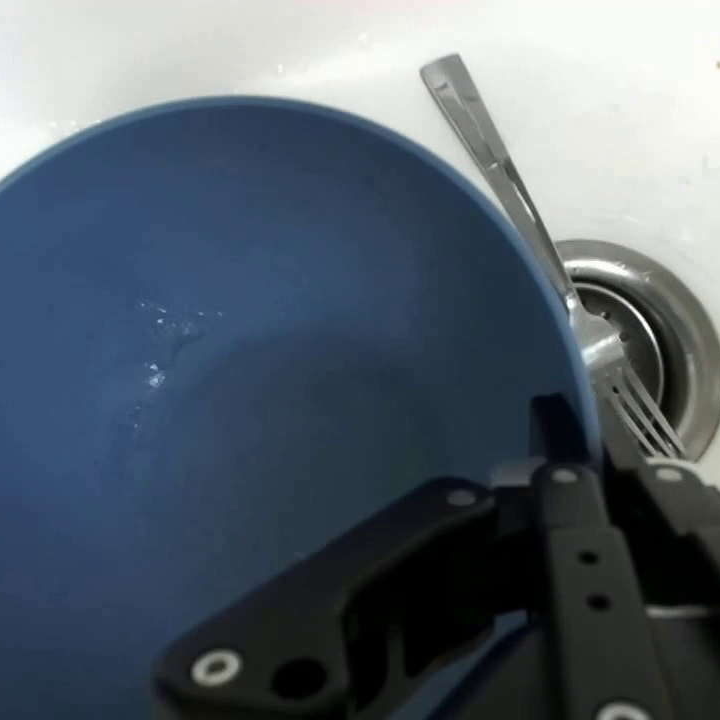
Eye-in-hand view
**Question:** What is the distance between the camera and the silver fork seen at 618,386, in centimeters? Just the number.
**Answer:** 30.9

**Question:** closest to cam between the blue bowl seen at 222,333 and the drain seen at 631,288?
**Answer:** blue bowl

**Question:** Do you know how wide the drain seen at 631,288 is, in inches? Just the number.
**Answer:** 1.5

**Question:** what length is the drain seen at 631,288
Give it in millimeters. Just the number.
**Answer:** 90

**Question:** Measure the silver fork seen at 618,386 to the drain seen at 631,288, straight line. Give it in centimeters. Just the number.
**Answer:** 4.4

